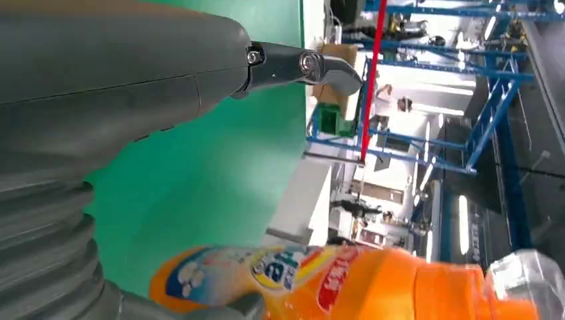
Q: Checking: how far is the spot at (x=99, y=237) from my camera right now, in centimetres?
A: Looks like 33.5 cm.
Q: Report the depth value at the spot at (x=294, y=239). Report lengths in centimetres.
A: Roughly 160.3 cm from the viewpoint.
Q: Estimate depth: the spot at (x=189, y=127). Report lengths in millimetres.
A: I'd estimate 457 mm.
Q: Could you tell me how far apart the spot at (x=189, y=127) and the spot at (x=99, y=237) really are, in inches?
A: Roughly 7.9 in in a straight line.
